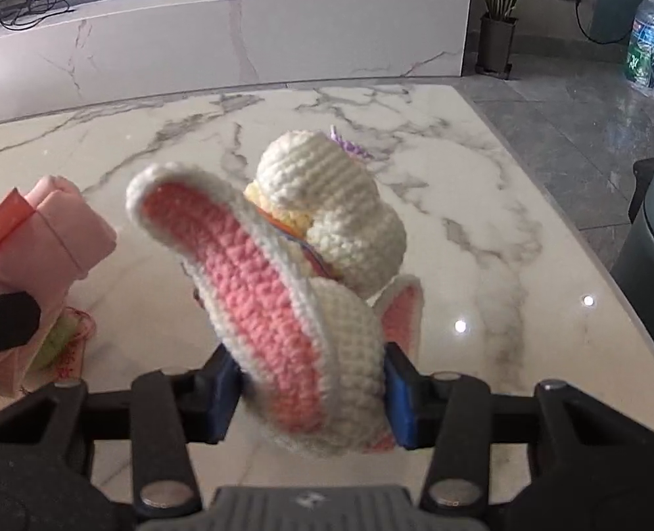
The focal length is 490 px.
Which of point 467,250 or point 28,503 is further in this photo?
point 467,250

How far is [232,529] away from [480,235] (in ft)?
1.11

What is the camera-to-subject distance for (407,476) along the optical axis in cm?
22.7

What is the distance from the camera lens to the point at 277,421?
112mm

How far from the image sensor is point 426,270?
0.34 meters

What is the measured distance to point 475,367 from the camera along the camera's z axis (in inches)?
10.84

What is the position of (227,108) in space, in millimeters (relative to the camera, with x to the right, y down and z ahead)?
(-109, -171, 512)

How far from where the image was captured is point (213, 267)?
11.0 centimetres

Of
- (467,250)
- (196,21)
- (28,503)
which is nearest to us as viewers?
(28,503)

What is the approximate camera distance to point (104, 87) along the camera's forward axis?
4.649 ft

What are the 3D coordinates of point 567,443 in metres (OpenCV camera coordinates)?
(0.038, 0.029, 0.068)

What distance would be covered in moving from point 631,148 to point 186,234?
1.63 m

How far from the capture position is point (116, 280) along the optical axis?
32.1 cm

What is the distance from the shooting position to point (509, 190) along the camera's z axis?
407 millimetres

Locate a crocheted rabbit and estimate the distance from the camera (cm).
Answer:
(295,292), 10.8 cm

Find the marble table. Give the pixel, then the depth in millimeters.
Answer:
[256,128], 475 millimeters

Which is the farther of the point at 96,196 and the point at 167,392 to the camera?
the point at 96,196

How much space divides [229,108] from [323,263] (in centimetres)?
43.3

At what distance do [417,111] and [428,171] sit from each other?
122 mm
